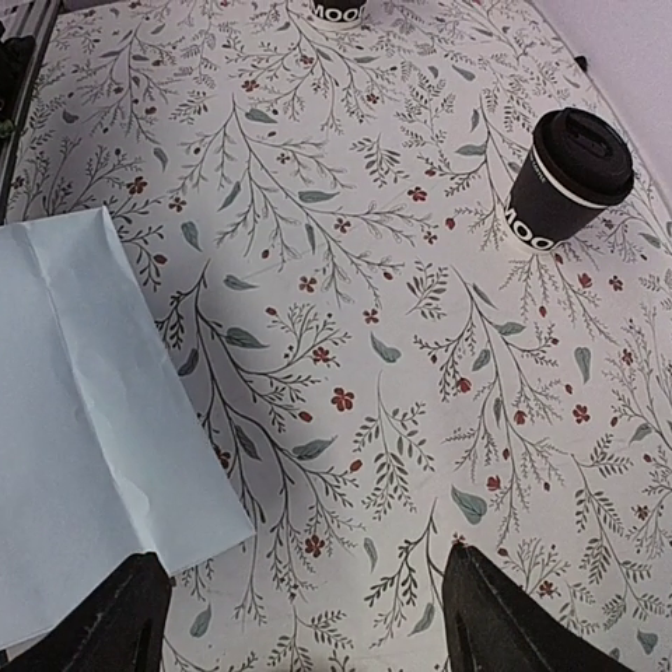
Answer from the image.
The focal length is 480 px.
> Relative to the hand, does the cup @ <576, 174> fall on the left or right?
The answer is right.
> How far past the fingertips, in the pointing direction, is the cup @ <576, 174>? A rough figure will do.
I'd say 24 cm.
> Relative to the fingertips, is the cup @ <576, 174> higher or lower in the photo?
In the photo, the cup @ <576, 174> appears higher than the fingertips.
